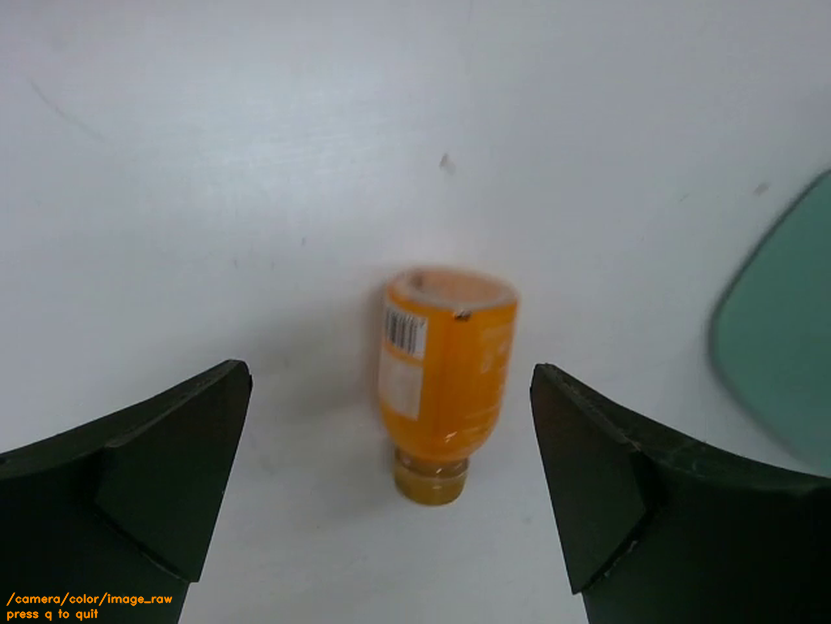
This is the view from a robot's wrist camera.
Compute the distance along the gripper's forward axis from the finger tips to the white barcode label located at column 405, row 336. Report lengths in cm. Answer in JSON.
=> {"answer_cm": 5.9}
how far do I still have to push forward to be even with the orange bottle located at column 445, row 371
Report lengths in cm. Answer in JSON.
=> {"answer_cm": 4.5}
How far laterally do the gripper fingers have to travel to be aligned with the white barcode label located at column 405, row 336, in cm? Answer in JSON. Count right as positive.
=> {"right_cm": 0.5}
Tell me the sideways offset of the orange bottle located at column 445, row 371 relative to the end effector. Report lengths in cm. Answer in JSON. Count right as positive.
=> {"right_cm": 2.3}
